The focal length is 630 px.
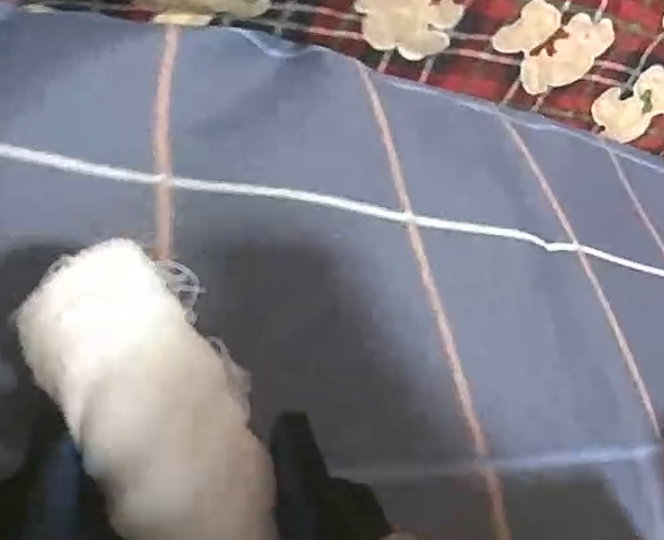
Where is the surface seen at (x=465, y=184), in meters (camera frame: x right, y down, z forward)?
(0.057, -0.035, 0.257)

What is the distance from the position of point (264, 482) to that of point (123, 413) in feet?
0.092

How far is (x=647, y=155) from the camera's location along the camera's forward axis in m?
0.390

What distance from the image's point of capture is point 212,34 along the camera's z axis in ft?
0.796

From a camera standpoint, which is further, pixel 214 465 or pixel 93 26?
pixel 93 26

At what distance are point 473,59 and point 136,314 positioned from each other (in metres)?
0.255

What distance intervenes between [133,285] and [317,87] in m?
0.159

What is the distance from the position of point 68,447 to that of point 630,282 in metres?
0.257

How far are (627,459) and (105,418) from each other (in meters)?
0.181

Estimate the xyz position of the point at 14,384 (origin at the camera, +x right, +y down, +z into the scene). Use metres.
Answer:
(-0.072, 0.027, 0.129)

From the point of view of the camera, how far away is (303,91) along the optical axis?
9.64 inches

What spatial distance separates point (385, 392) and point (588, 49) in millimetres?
251

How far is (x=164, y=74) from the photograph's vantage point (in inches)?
8.59

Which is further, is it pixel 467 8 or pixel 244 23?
pixel 467 8

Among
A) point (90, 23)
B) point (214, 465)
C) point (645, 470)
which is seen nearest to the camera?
point (214, 465)

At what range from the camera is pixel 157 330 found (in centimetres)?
11.3

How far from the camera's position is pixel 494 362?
20.2 cm

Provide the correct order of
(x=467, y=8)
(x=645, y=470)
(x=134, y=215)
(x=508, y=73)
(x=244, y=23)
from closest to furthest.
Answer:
(x=134, y=215) < (x=645, y=470) < (x=244, y=23) < (x=467, y=8) < (x=508, y=73)

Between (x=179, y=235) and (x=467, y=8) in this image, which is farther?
(x=467, y=8)

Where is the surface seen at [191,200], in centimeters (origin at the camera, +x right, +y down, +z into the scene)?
(-4.3, -2.2, 18.9)

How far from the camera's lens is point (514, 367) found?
0.670 ft

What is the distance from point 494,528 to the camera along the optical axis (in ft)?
0.531

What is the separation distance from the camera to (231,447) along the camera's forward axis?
107 mm
